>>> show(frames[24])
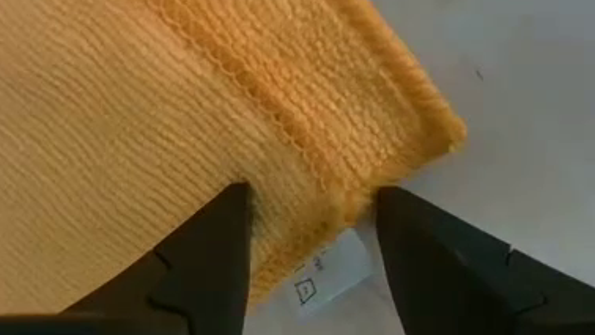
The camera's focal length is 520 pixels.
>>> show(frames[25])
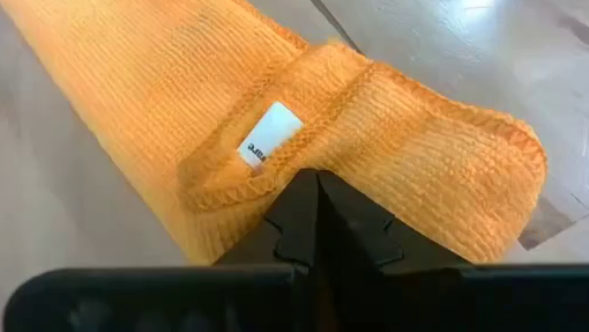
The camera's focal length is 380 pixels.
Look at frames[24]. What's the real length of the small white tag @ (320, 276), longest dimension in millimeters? 21 millimeters
